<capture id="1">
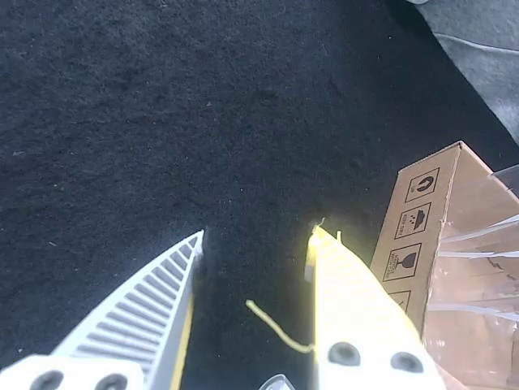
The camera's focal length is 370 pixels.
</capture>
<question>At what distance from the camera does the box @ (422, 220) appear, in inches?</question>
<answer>8.9</answer>
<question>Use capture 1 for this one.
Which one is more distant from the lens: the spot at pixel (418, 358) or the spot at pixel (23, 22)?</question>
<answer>spot at pixel (23, 22)</answer>
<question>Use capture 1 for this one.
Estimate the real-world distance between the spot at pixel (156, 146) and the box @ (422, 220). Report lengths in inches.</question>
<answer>6.4</answer>
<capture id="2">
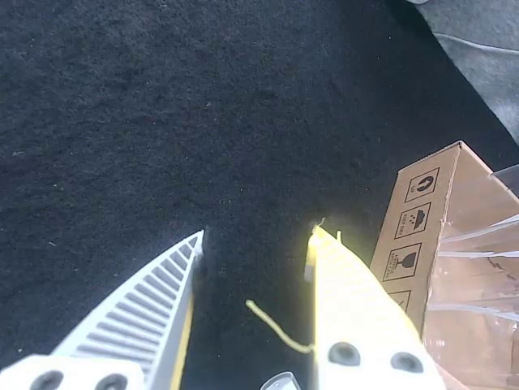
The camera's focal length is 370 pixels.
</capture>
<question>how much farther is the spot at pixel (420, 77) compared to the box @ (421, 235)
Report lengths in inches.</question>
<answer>5.1</answer>
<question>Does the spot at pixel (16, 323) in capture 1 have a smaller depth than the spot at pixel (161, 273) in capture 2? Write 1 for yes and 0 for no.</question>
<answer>0</answer>
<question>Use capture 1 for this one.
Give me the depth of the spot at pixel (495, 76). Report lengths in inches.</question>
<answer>14.9</answer>
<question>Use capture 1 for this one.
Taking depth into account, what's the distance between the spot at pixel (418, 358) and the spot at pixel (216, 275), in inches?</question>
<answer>4.8</answer>
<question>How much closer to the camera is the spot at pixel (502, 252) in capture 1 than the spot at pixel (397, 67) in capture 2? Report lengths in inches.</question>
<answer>1.8</answer>
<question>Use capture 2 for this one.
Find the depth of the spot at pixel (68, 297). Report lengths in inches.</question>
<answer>6.0</answer>
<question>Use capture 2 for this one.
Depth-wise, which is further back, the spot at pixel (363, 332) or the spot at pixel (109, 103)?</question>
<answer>spot at pixel (109, 103)</answer>
